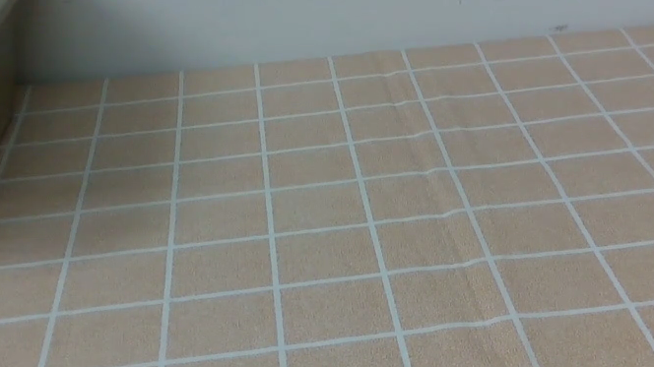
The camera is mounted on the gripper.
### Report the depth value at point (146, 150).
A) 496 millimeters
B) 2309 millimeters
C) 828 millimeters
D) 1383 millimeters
A)

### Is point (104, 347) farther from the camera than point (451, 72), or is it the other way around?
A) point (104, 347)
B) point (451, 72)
B)

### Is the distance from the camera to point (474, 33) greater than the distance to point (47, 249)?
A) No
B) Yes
B)

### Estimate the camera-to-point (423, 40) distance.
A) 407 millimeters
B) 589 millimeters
B)

